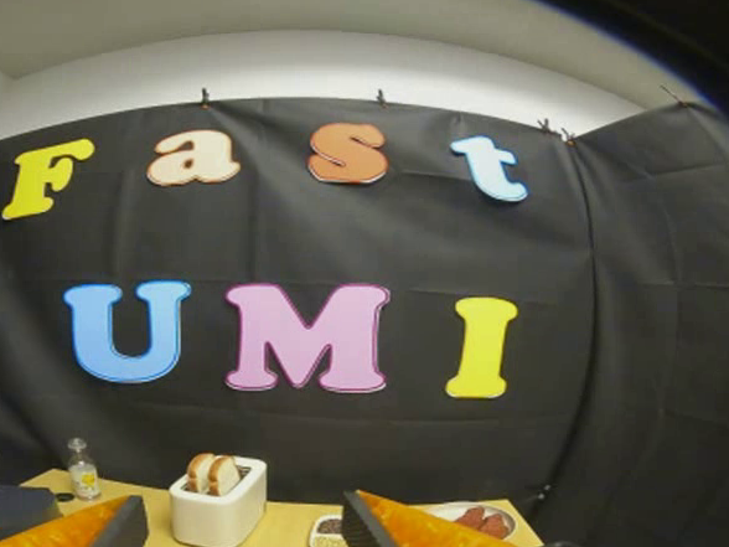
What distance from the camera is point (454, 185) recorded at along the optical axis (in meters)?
0.893

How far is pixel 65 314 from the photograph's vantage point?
700mm

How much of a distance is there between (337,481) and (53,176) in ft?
3.934

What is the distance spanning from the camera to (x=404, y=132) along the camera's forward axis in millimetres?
892

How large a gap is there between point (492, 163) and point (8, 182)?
133.6cm

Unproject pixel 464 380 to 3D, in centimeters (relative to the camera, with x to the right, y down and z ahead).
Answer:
(25.3, 26.5, 84.8)

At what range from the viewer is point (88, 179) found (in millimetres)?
751

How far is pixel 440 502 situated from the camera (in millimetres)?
816

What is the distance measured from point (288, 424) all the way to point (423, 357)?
0.358 metres

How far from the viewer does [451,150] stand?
90.4cm

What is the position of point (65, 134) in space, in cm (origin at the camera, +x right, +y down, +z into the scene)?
(-76.8, -55.6, 75.3)

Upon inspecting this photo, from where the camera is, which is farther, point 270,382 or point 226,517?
point 270,382

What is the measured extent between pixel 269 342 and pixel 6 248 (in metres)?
0.803

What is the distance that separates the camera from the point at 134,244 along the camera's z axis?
756mm

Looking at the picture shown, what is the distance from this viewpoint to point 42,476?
56.1cm

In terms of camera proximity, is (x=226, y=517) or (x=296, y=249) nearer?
(x=226, y=517)

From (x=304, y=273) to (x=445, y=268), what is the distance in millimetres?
327

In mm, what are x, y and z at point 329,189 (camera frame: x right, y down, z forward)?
(-66, -222, 842)

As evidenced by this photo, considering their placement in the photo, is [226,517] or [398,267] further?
[398,267]

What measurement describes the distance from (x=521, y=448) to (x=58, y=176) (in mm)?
1517

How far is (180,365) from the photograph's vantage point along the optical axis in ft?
2.445
